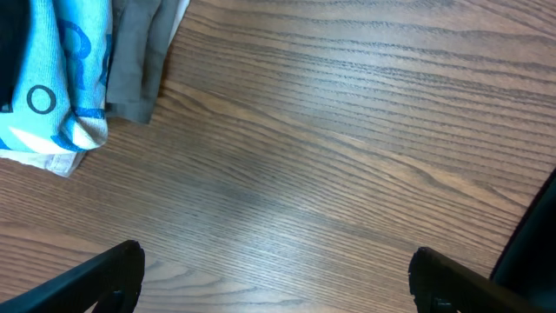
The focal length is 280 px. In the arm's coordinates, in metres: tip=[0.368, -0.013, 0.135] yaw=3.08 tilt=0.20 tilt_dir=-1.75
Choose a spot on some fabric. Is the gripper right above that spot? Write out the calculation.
Fabric: pixel (55, 122)
Spot straight below the gripper: (274, 154)
Error right in the image ≈ -0.113 m
Error up in the image ≈ 0.038 m
Image right, in the arm's axes = (cos(yaw), sin(yaw)) = (cos(3.08), sin(3.08)) = (-0.998, 0.062)
Image up, in the arm's axes = (-sin(yaw), cos(yaw)) = (-0.062, -0.998)
Move = error right * image right + error up * image up = -0.113 * (-0.998, 0.062) + 0.038 * (-0.062, -0.998) = (0.110, -0.045) m
Target = tip + move = (0.368, -0.013) + (0.110, -0.045) = (0.478, -0.058) m
Distance to move = sqrt(0.110^2 + (-0.045)^2) = 0.119 m
Lined up (within 0.02 m)? 0.119 >= 0.02, so no
